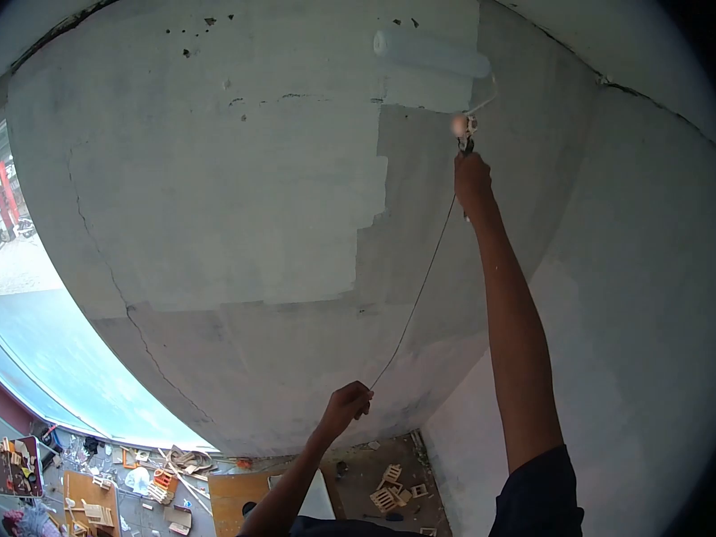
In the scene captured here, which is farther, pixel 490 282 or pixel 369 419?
pixel 369 419

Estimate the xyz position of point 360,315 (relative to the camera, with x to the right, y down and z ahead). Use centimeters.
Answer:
(0.7, 14.5, 83.6)

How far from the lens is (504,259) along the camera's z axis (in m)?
0.33

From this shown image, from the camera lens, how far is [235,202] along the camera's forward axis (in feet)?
1.62

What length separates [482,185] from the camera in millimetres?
384

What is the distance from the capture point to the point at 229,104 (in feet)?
1.24

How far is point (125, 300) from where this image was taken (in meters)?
0.55

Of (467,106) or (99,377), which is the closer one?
(467,106)

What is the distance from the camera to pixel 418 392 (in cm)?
145.3

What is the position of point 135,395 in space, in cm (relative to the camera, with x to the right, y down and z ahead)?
(-119.4, 70.4, 100.0)

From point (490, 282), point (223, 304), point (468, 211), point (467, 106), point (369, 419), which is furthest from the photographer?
point (369, 419)

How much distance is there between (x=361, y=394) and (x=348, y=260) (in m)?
0.33

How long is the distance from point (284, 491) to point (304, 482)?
0.133 ft

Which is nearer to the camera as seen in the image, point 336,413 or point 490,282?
point 490,282

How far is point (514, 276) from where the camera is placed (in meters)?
0.32

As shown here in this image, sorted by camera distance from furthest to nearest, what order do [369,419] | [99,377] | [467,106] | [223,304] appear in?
[369,419], [99,377], [223,304], [467,106]

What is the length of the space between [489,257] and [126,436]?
2701mm

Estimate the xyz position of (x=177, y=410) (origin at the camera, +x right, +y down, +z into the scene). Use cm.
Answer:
(-88.9, 71.9, 101.5)

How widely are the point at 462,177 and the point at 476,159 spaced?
0.05 meters

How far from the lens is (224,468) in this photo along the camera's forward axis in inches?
63.13

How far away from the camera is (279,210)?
53.8cm

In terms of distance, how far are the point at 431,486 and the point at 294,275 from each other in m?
2.35

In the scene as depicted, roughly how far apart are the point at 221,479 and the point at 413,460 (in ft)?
5.33
